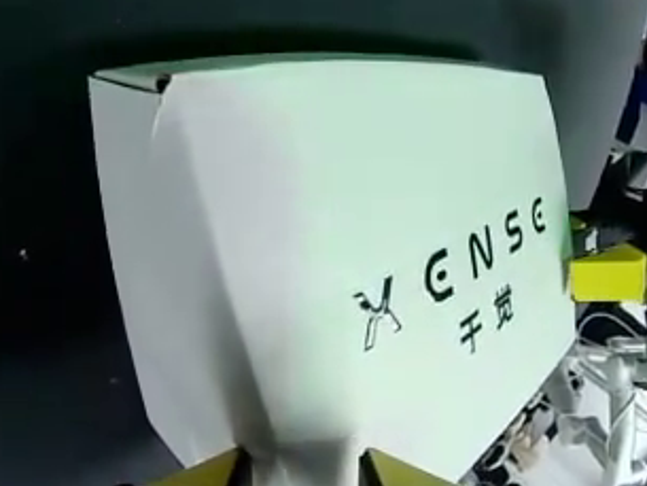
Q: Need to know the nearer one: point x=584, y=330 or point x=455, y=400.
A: point x=455, y=400
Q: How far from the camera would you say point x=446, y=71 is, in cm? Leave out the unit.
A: 12.2
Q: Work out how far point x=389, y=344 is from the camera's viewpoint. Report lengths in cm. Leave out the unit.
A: 10.8
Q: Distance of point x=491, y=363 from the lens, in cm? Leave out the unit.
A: 14.7
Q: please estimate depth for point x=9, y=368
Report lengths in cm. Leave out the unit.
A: 11.5
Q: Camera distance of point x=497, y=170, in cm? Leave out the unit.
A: 14.5
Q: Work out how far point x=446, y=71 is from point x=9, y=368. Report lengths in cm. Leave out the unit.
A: 16.4
